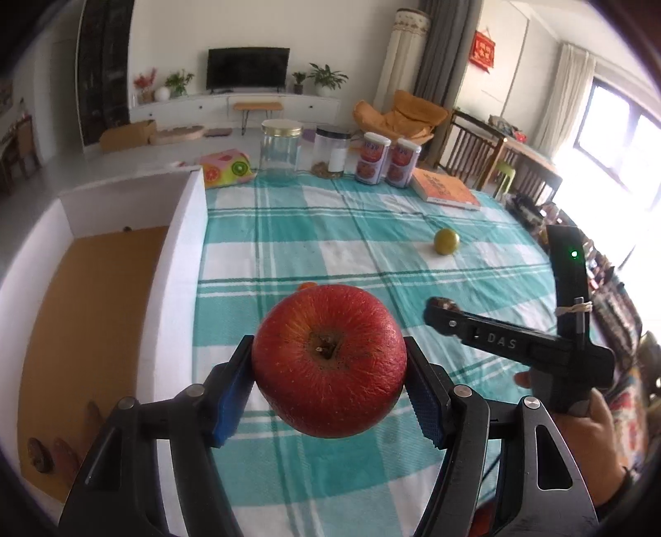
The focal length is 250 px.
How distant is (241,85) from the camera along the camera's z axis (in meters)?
2.058

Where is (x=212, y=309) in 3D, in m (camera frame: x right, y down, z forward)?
(-0.141, 0.044, 0.290)

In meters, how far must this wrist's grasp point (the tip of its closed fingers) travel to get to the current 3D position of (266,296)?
0.203

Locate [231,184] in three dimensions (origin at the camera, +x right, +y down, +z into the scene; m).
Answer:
(-0.201, -0.185, 0.484)

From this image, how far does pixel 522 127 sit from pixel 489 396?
3463mm

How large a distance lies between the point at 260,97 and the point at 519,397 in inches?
112.79

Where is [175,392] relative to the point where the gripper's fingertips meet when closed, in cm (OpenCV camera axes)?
(-12.4, 6.3, 3.5)

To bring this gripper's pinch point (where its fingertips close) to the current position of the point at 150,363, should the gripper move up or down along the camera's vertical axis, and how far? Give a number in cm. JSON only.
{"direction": "down", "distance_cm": 2.7}

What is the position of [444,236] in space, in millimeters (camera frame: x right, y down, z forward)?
(213, -68, 429)

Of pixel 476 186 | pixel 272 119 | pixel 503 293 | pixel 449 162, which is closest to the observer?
pixel 503 293

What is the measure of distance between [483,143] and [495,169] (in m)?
0.256

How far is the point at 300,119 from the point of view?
237.3 centimetres

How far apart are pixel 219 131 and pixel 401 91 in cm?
187.1

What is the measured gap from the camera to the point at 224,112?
6.897ft

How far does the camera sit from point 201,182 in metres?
0.337

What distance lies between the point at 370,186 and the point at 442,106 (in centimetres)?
225.6

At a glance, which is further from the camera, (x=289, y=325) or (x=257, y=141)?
(x=257, y=141)

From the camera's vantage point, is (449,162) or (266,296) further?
(449,162)

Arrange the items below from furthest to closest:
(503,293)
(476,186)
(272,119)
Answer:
(476,186) → (272,119) → (503,293)

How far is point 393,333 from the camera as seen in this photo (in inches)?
3.74

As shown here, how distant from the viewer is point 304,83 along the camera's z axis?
2195mm

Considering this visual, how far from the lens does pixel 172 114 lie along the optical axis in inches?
75.74

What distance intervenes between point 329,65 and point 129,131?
2195 mm

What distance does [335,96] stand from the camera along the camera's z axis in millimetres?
2367

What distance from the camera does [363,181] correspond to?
588 mm

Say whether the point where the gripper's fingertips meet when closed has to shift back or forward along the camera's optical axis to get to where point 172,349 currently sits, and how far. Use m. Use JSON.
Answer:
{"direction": "forward", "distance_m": 0.049}

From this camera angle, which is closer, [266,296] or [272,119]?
[266,296]
